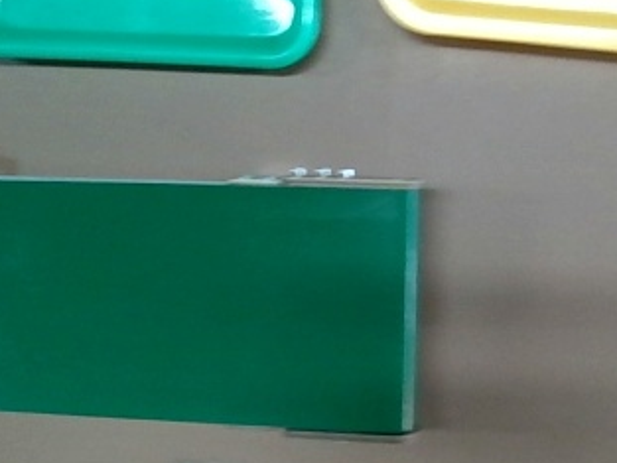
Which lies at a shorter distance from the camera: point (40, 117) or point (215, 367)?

point (215, 367)

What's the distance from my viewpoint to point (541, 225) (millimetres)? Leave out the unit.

492

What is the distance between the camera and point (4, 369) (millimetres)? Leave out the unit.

511

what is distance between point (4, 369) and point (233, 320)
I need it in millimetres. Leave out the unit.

152

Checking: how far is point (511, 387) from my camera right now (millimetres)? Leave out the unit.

512

